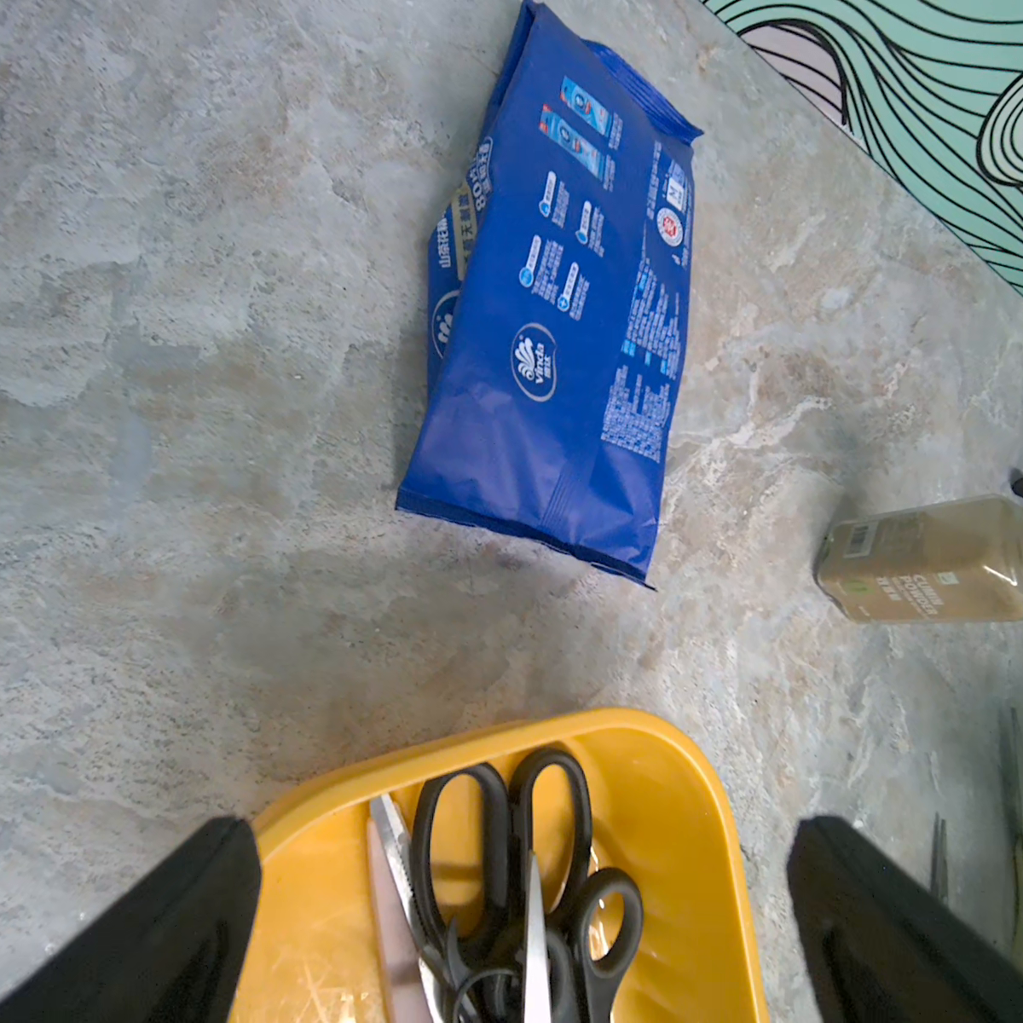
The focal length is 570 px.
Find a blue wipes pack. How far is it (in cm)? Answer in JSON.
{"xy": [554, 346], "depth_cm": 22.2}
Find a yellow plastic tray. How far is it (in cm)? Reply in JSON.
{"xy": [662, 815], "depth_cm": 20.1}
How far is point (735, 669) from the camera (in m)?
0.283
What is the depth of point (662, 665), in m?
0.263
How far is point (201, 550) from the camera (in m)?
0.186
